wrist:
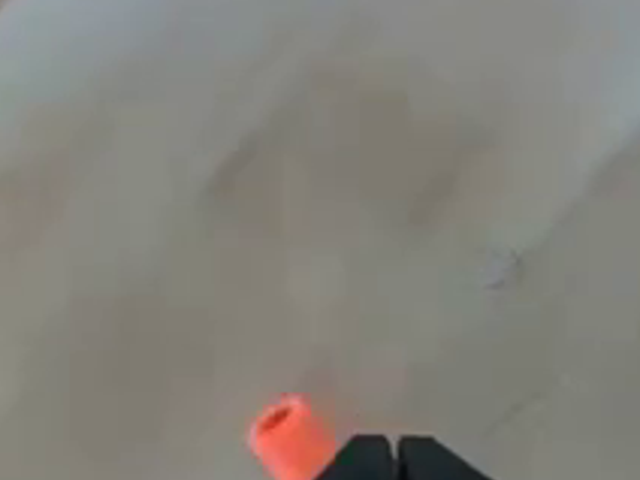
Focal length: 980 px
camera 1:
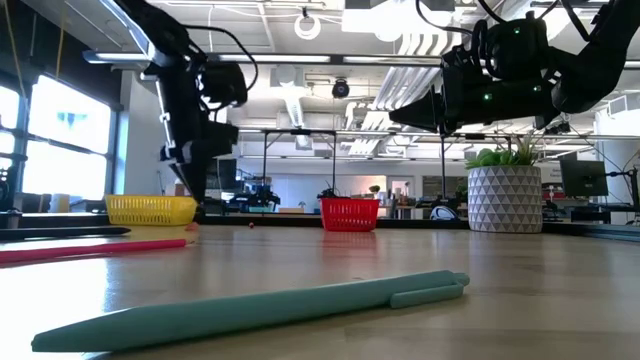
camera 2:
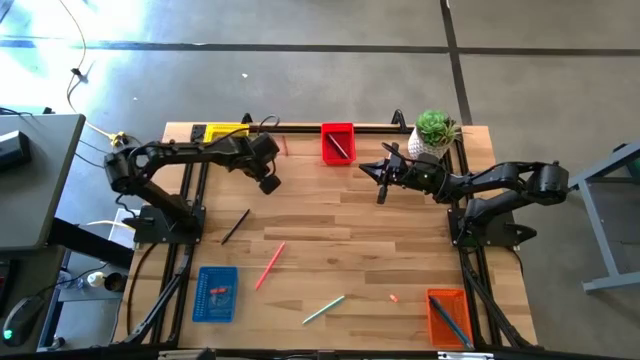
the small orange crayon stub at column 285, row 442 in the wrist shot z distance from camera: 15 cm
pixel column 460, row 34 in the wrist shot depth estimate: 15 cm
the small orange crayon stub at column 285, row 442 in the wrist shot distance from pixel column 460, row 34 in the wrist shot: 7 cm
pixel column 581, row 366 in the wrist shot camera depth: 15 cm
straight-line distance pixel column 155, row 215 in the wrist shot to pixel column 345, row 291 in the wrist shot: 3 cm
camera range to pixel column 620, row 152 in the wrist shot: 15 cm
